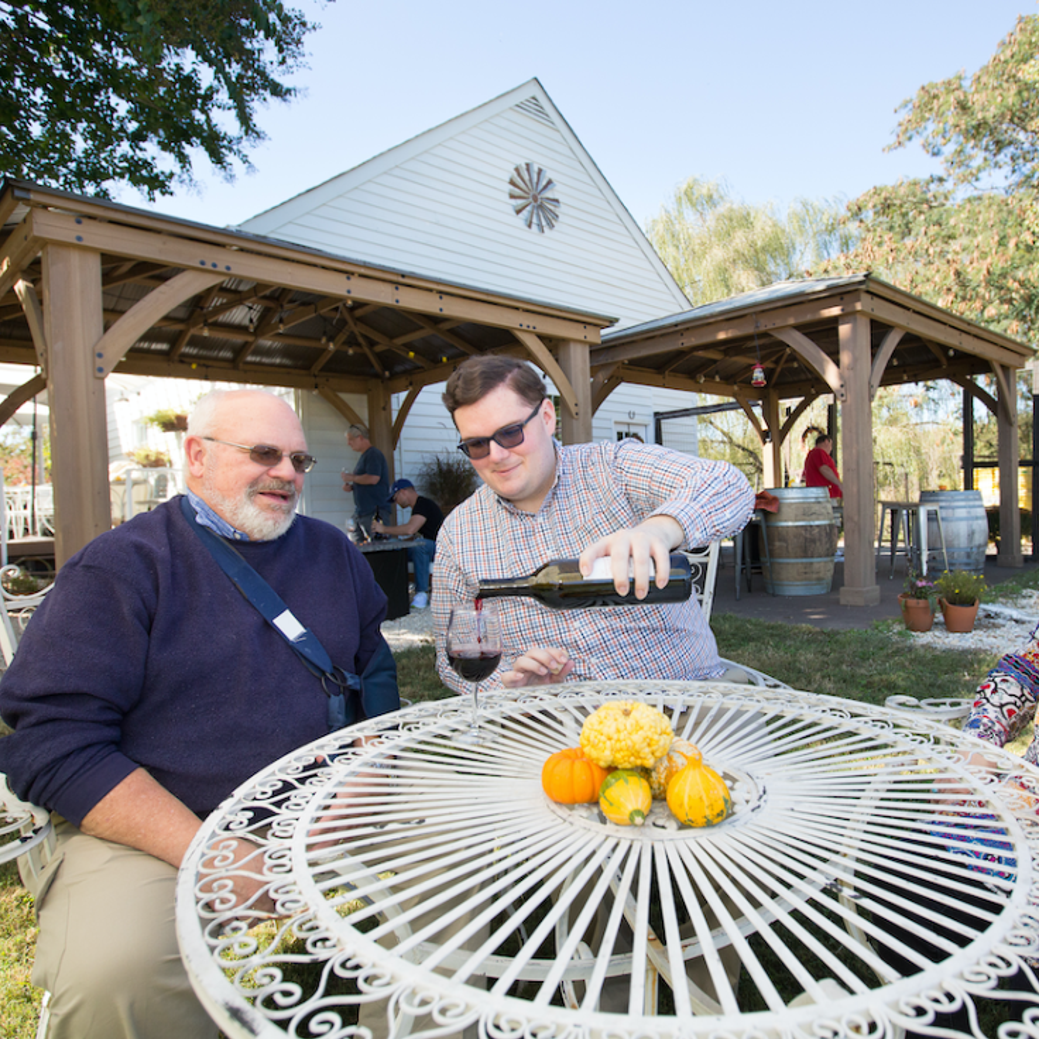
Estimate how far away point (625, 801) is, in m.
1.104
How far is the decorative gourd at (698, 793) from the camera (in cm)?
110.8
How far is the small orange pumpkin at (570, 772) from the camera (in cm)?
119.8
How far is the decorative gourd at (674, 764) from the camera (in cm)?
119.5
